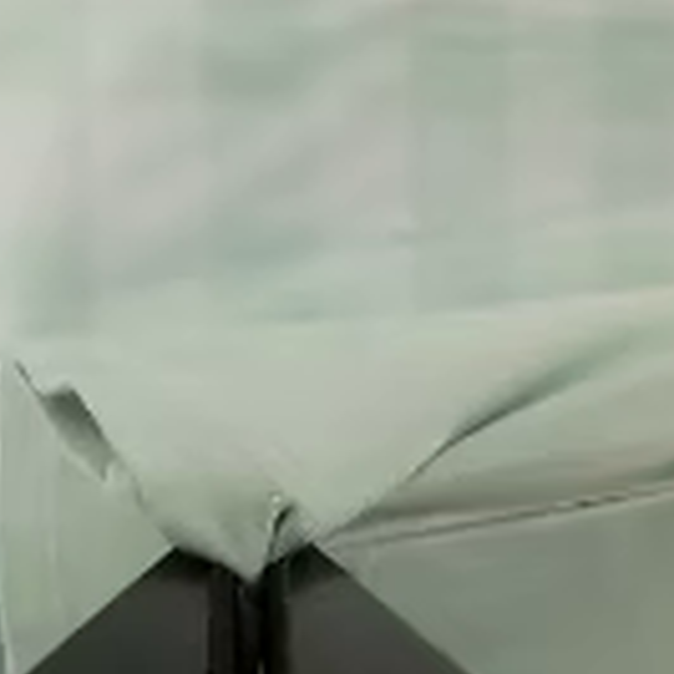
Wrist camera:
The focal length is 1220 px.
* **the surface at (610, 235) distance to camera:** 46.4 centimetres
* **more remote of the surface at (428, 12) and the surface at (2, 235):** the surface at (428, 12)
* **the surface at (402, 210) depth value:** 42.5 centimetres
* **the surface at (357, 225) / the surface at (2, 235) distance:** 12.0 centimetres
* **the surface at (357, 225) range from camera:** 41.7 centimetres
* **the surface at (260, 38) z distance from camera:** 40.1 centimetres
